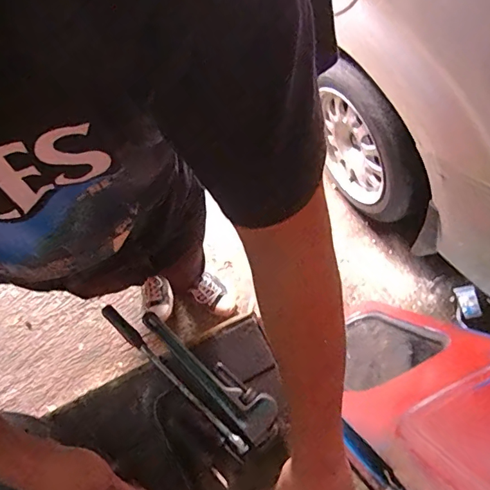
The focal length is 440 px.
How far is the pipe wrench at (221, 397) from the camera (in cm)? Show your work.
Opposite edges: (148, 313), (274, 434)
Actual size across the line of sight ≈ 30.6 cm
Size in pixels = √((274 − 148)² + (434 − 313)²) = 175 px
Distance = focal length × actual size ÷ size in pixels = 440 × 30.6 ÷ 175 = 76.9 cm
